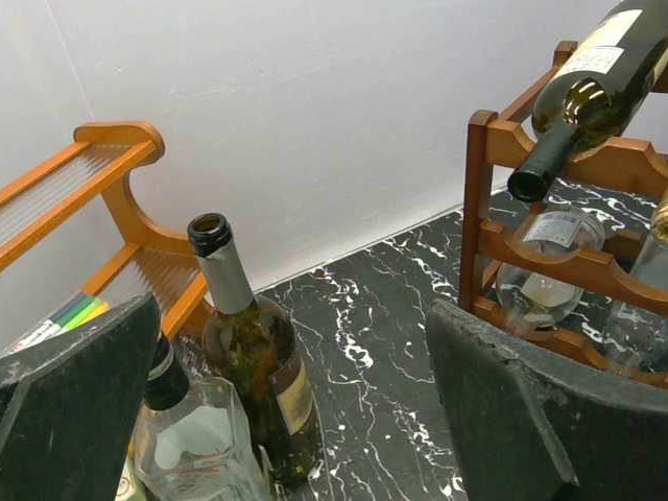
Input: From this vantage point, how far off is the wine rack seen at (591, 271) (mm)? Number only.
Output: 424
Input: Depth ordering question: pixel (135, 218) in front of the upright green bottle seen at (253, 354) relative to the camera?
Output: no
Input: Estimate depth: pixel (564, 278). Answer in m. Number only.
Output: 0.442
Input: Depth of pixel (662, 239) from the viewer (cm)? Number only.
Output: 29.4
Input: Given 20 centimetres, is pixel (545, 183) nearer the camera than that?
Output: no
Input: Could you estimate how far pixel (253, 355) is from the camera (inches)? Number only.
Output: 13.0
